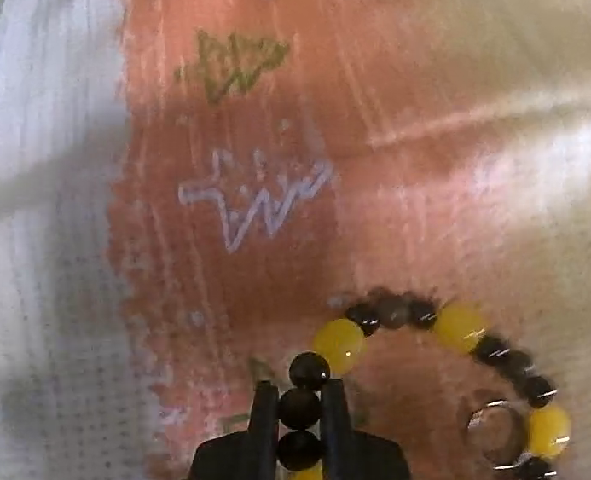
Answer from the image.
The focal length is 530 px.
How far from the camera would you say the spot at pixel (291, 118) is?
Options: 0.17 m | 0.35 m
0.17 m
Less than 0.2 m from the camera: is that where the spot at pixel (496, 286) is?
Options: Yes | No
Yes
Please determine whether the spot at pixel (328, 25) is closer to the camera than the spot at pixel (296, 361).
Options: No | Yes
No
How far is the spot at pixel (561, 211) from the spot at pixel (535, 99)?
0.04 m.
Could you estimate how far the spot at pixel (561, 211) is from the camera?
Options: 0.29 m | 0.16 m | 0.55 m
0.16 m
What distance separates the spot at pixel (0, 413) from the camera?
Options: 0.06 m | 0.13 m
0.13 m
